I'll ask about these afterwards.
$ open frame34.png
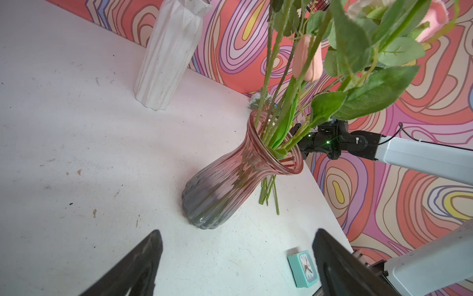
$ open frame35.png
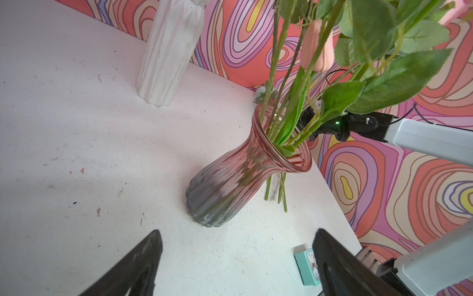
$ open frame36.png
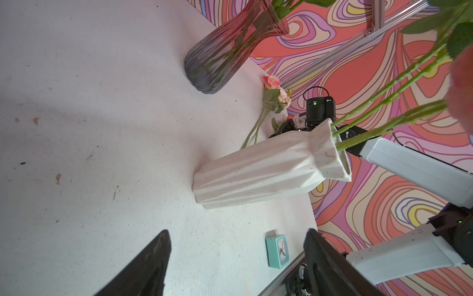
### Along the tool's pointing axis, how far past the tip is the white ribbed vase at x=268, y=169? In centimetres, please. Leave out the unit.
11.2

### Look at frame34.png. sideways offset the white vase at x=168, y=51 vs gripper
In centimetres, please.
12.6 left

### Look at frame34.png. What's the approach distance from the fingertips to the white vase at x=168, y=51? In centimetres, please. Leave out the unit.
29.1

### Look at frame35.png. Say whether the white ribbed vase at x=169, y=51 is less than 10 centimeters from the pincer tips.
No.

